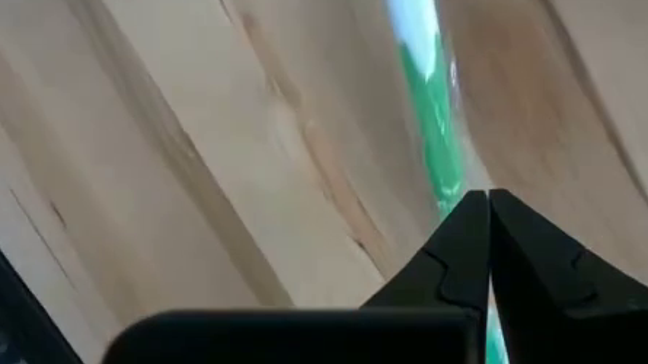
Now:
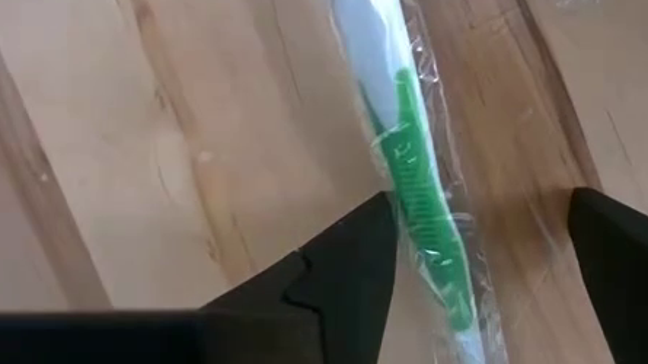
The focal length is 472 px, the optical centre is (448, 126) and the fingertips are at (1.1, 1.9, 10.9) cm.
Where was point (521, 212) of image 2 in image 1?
[549, 134]
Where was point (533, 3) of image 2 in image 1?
out of view
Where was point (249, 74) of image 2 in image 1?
[337, 57]
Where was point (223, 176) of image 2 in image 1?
[327, 138]
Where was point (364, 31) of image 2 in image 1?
[407, 5]
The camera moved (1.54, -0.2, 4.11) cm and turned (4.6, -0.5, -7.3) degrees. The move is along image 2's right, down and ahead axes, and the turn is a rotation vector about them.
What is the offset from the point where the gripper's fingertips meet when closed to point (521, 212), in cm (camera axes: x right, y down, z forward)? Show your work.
Same point in image 1: (549, 134)
Lens distortion: small
Without the rotation = (549, 134) rotated by (-4.6, 0.5, 7.3) degrees = (550, 185)
Disparity in x = 550 - 521 = 29 px
Pixels from centre = 550 - 448 = 102 px
Depth = (focal length * move right - pixels from centre * move ahead) / disparity = (472 * 1.54 - 102 * 4.11) / 29 = (726.88 - 419.22) / 29 = 307.66 / 29 = 10.6 cm
Right of the camera = (x - centre x) * depth / focal length = (521 - 448) * 10.6 / 472 = 1.6 cm
Down from the camera = (y - centre y) * depth / focal length = (212 - 126) * 10.6 / 472 = 1.9 cm
Offset = (right, down, depth) - fingertips = (1.6, 1.9, 10.6) - (1.1, 1.9, 10.9) = (0.5, 0.0, -0.3) cm
Would the fingertips close on that exact spot? yes
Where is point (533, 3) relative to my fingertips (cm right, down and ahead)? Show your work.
Same point in image 1: out of view, so can't triangulate
Depth ~ 10.1 cm
Right of the camera = (x - centre x) * depth / focal length = (533 - 448) * 10.1 / 472 = 1.8 cm
Down from the camera = (y - centre y) * depth / focal length = (3 - 126) * 10.1 / 472 = -2.6 cm
Offset = (right, down, depth) - fingertips = (1.8, -2.6, 10.1) - (1.1, 1.9, 10.9) = (0.7, -4.5, -0.8) cm
Would the fingertips close on that exact spot? no
